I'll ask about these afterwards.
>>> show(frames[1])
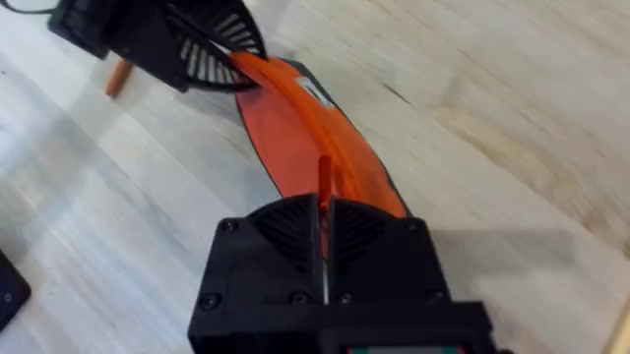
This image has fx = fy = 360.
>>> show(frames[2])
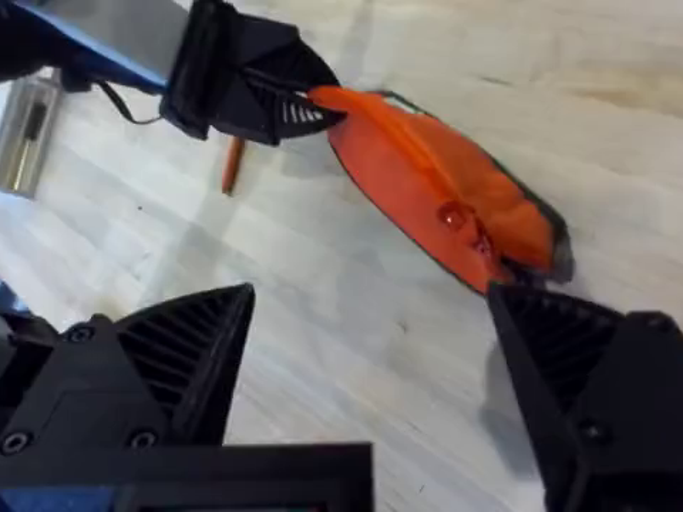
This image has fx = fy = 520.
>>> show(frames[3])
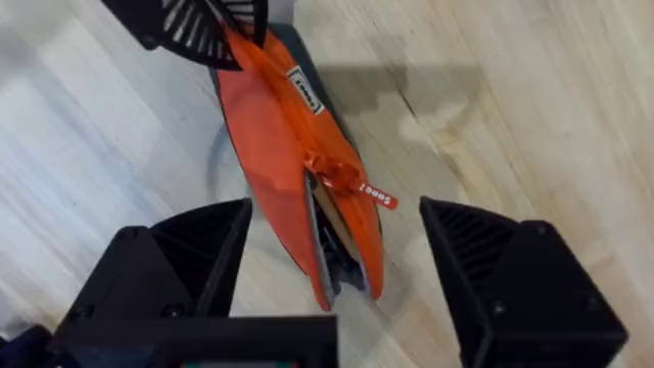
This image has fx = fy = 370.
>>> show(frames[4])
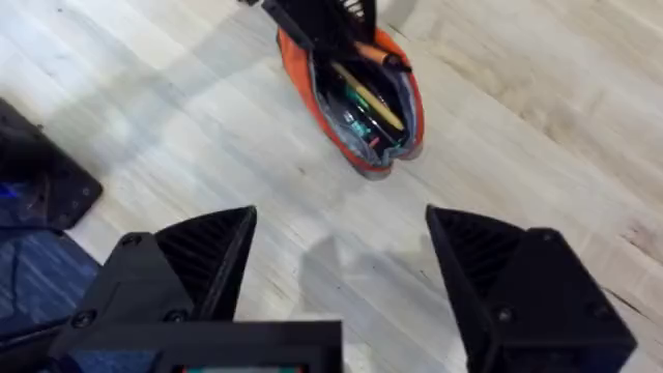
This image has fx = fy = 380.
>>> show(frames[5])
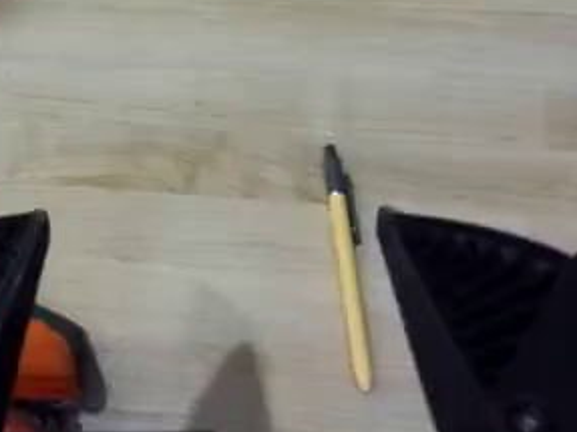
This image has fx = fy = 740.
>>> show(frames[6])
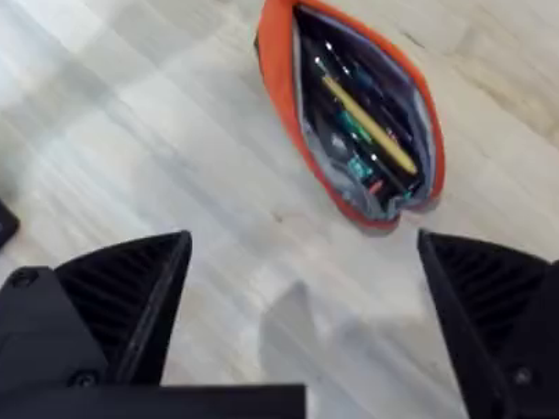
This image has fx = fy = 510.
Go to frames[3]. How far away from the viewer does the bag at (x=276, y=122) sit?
Approximately 22.7 cm

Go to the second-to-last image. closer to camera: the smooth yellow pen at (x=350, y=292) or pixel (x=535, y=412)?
Pixel (x=535, y=412)

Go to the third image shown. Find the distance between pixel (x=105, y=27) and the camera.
Approximately 30.0 cm

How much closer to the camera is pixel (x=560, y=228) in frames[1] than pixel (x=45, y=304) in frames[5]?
14.1 cm

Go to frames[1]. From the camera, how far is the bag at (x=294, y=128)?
Approximately 25.9 cm

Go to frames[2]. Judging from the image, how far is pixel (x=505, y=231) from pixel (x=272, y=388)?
Approximately 26.9 cm

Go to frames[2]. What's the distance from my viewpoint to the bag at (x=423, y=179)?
Approximately 32.3 cm

